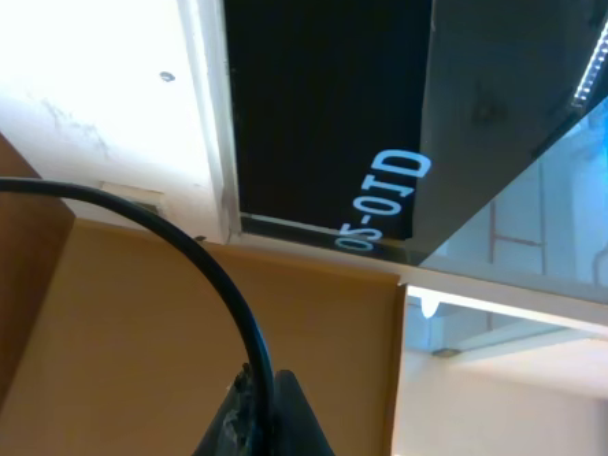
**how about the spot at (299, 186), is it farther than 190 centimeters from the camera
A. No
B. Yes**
A. No

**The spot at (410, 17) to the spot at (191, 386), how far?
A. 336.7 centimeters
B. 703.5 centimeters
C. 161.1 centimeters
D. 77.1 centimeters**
D. 77.1 centimeters

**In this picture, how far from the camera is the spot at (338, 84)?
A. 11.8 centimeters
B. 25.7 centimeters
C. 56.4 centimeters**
C. 56.4 centimeters

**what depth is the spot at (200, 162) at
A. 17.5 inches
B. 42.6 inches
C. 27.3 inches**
C. 27.3 inches

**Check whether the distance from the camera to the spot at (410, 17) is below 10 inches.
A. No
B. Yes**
A. No

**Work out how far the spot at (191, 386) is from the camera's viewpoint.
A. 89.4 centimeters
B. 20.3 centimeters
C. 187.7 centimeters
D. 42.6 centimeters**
A. 89.4 centimeters

